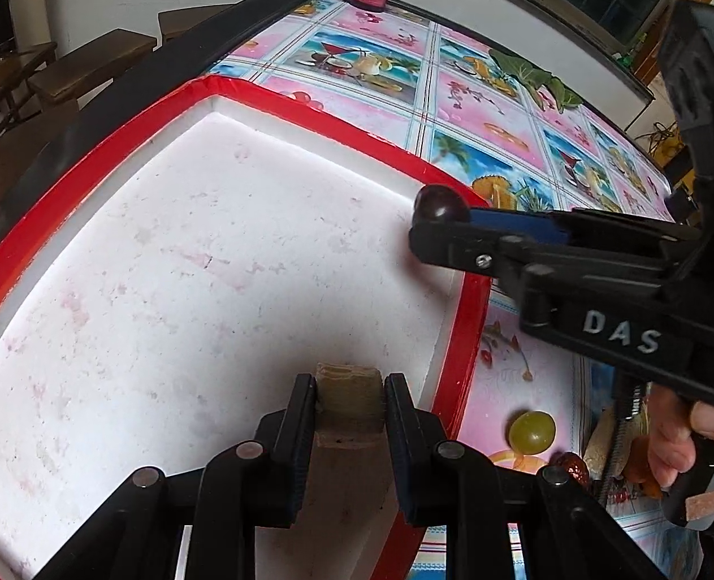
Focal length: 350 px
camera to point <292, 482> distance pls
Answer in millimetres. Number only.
68

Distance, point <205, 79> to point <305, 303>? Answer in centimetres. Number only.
16.1

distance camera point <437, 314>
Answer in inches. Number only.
7.0

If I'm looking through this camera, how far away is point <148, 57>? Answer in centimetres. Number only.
22.3

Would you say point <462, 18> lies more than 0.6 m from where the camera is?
yes

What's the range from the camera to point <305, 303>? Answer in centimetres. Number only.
15.7

